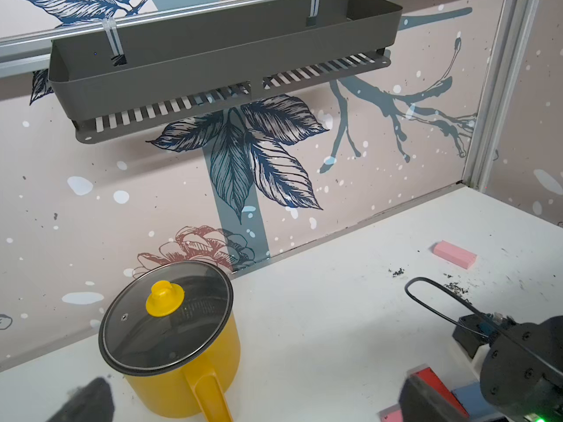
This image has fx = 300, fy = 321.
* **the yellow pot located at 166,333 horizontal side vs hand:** Left.
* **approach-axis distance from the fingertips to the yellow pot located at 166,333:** 19.2 cm.
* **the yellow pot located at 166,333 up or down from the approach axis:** Down.
